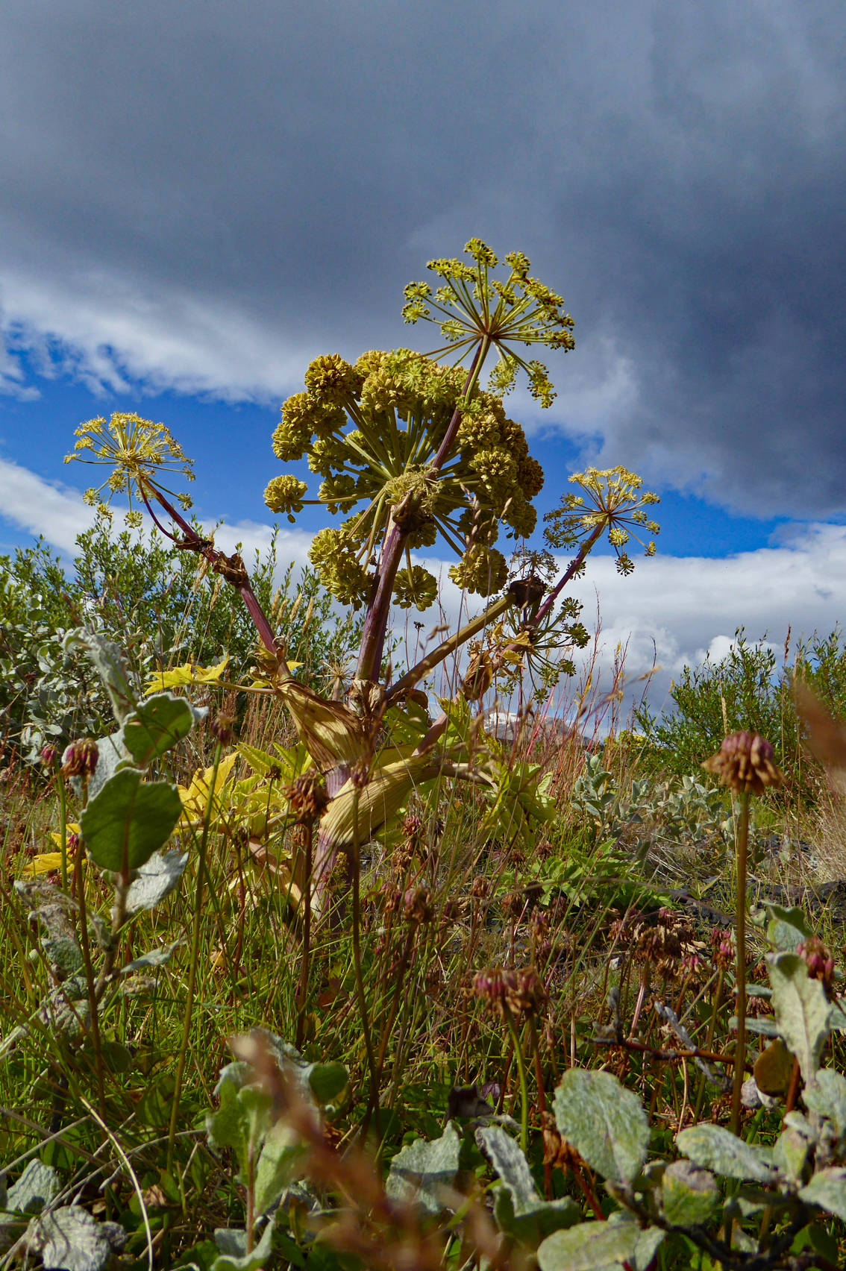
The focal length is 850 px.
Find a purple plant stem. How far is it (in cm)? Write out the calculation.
Location: (398, 547)
Opposite edges: (355, 676), (483, 341)
Apparent size = √((483 − 355)² + (676 − 341)²) = 359 px
Actual size ≈ 23.1 cm
Distance = focal length × actual size / apparent size = 850 × 23.1 / 359 = 54.7 cm
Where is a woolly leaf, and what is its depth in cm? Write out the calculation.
Location: (799, 1011)
Opposite edges: (785, 953), (812, 1084)
Apparent size = √((812 − 785)² + (1084 − 953)²) = 134 px
Actual size ≈ 3.6 cm
Distance = focal length × actual size / apparent size = 850 × 3.6 / 134 = 22.8 cm
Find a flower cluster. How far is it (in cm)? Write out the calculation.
Location: (400, 471)
Opposite edges: (290, 397), (522, 536)
Apparent size = √((522 − 290)² + (536 − 397)²) = 270 px
Actual size ≈ 18.6 cm
Distance = focal length × actual size / apparent size = 850 × 18.6 / 270 = 58.6 cm
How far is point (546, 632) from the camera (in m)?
0.612
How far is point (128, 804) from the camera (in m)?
0.258
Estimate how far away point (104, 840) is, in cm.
25.9
